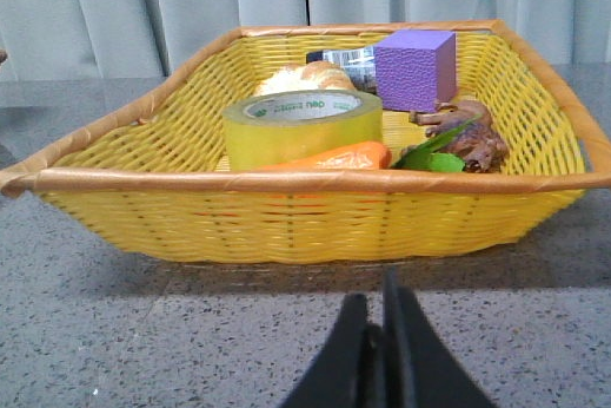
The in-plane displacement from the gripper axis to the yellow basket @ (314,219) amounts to 3.1 centimeters to the left and 4.7 centimeters down.
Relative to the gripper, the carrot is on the left.
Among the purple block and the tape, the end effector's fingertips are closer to the tape.
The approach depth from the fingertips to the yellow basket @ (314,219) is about 15.8 centimeters.
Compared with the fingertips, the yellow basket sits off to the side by 3.1 centimeters to the left.
